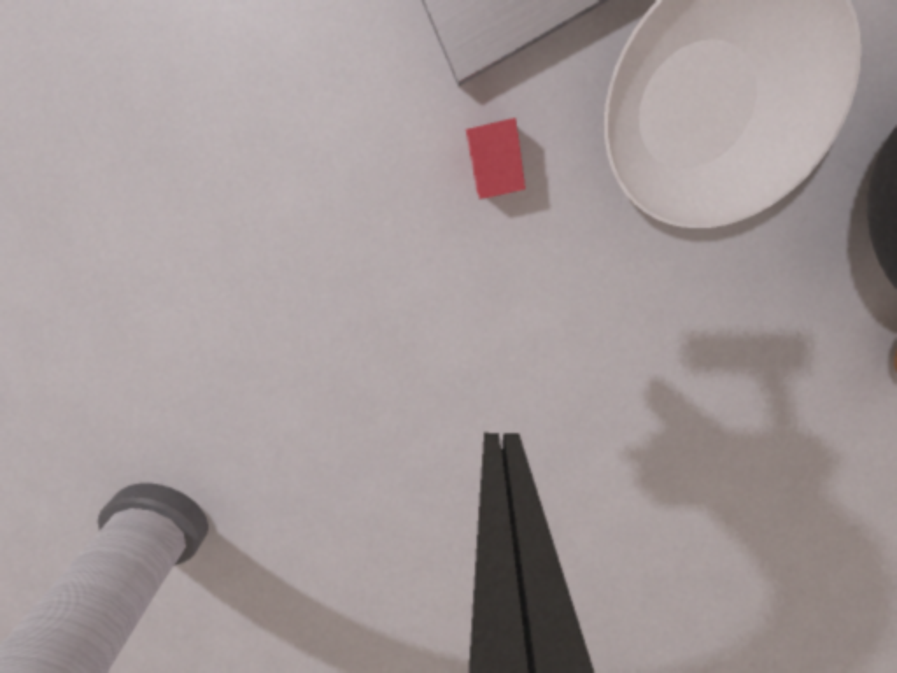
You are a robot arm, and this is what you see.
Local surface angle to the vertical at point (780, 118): 50°
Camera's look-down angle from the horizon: 65°
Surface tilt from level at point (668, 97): 0°
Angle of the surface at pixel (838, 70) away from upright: 29°
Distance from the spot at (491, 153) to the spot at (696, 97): 130 mm
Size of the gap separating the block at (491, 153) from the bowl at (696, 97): 46 mm
